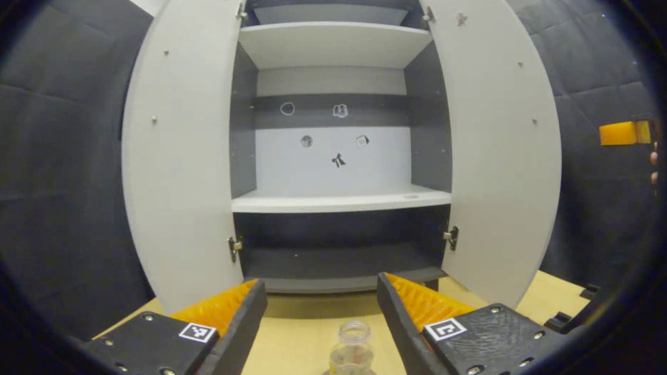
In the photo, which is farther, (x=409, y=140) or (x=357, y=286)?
(x=409, y=140)

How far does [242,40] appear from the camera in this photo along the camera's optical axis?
447mm

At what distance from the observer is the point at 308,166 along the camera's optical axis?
2.389 feet

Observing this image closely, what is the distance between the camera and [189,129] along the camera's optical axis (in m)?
0.278

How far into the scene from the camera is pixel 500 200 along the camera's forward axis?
30.9 cm

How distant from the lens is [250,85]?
1.957 ft

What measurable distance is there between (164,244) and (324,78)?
0.704m

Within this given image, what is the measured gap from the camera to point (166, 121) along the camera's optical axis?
0.220 m

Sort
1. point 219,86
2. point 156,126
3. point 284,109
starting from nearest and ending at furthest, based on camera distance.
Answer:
point 156,126 < point 219,86 < point 284,109

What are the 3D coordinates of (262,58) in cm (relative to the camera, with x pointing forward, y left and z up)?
(58.0, 21.7, 45.0)

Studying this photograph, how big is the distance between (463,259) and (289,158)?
0.593 metres

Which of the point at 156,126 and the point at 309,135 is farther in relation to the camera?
the point at 309,135

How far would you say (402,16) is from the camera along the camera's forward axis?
1.717ft

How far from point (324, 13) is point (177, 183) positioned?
0.701 meters

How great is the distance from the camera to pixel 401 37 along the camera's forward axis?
1.522 feet

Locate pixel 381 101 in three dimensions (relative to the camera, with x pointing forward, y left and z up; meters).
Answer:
(0.717, -0.168, 0.327)

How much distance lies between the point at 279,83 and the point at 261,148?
0.836ft

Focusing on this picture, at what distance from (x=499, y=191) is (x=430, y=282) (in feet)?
1.081

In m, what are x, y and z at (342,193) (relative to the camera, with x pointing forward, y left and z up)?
(0.754, -0.028, -0.022)

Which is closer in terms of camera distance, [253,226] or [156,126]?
[156,126]

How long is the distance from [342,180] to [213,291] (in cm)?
53.9

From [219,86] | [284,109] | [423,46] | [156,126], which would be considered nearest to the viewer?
[156,126]

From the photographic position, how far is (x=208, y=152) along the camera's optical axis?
1.134 ft
